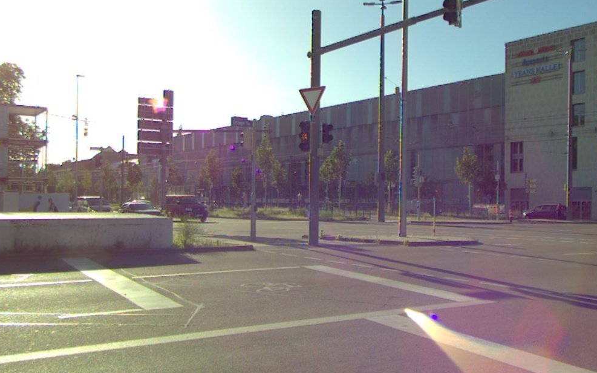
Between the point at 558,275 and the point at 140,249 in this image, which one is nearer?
the point at 558,275

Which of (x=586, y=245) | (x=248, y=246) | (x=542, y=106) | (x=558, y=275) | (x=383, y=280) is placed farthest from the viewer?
(x=542, y=106)

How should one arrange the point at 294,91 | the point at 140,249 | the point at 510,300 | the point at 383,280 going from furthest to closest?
the point at 294,91, the point at 140,249, the point at 383,280, the point at 510,300

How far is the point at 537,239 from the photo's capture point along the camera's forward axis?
19782mm

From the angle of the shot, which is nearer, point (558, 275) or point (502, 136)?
point (558, 275)

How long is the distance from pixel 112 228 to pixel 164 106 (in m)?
21.1

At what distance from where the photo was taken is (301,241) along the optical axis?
51.4ft

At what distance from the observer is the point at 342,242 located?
16049 millimetres

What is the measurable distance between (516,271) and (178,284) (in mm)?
6298

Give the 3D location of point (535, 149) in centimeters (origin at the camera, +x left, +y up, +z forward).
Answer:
(-2797, 426, 7100)

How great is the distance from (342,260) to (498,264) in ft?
10.2

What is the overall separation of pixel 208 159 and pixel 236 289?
5257cm

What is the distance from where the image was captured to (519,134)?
72708 millimetres

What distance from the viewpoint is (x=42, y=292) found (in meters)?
7.86

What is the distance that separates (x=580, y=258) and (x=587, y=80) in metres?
60.0

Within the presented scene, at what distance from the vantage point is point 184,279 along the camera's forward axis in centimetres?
902

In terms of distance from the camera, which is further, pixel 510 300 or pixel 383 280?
pixel 383 280

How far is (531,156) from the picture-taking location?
71.5 m

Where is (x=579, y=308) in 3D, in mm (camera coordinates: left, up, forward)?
(-3562, -1491, 7642)

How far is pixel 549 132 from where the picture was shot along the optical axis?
229 feet

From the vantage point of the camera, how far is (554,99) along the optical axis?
69293mm

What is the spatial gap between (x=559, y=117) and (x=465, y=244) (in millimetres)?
58904

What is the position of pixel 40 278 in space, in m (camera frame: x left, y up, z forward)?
(3.90, -1.33, 8.88)
